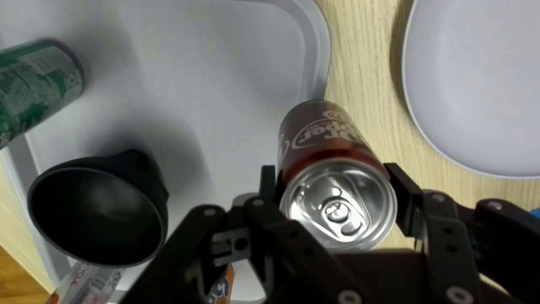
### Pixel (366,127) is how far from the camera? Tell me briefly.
The depth is 11.5 inches.

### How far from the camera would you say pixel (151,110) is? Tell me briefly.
Depth: 11.4 inches.

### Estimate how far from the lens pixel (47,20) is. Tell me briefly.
That's 9.9 inches.

